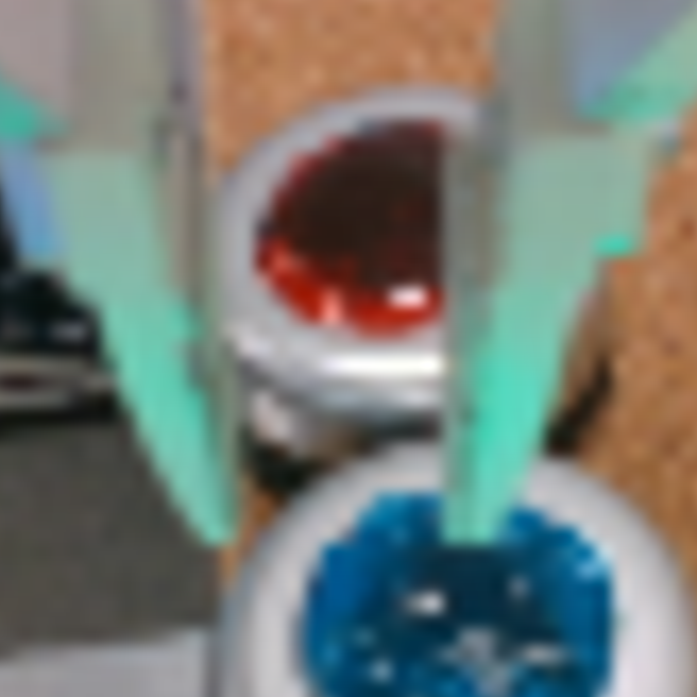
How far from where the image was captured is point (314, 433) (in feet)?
0.894

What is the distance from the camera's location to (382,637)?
231 mm

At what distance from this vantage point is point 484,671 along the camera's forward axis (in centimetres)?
22.7

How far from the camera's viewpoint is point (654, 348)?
30.5 centimetres

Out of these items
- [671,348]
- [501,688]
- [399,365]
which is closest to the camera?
[501,688]

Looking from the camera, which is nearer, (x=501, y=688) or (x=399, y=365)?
(x=501, y=688)

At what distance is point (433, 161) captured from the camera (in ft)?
0.925

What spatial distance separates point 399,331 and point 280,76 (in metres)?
0.106

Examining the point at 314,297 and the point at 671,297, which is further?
the point at 671,297

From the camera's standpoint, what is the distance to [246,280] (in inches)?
10.88

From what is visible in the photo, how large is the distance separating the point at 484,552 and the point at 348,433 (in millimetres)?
39

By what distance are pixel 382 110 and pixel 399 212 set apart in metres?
0.024

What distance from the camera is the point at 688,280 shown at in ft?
1.028

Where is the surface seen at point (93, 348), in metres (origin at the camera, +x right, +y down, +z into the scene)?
(-0.244, 0.000, 1.724)

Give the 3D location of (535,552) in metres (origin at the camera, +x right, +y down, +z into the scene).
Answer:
(0.025, 0.027, 0.237)

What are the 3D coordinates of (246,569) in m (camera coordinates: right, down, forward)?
(-0.014, 0.031, 0.246)

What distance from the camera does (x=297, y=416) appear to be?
272mm

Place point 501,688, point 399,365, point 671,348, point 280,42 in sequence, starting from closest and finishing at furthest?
point 501,688 → point 399,365 → point 671,348 → point 280,42

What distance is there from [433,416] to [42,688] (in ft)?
1.696

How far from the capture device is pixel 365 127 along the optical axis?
0.950 feet

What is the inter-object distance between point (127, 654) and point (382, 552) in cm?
52.9

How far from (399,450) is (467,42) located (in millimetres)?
126
